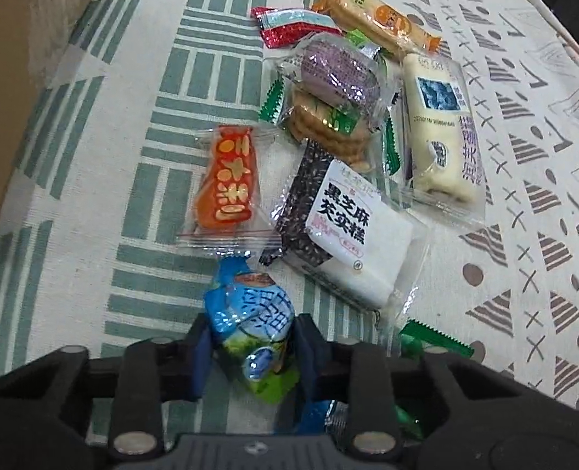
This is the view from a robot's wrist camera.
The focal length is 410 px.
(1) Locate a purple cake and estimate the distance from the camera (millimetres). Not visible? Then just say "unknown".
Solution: (336, 72), 187 millimetres
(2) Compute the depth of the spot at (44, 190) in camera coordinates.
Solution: 150 millimetres.
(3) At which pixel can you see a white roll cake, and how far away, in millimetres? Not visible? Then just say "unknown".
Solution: (440, 129), 223 millimetres
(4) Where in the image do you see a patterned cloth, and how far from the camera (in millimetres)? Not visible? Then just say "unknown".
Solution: (150, 90), 189 millimetres
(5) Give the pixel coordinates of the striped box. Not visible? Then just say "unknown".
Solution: unknown
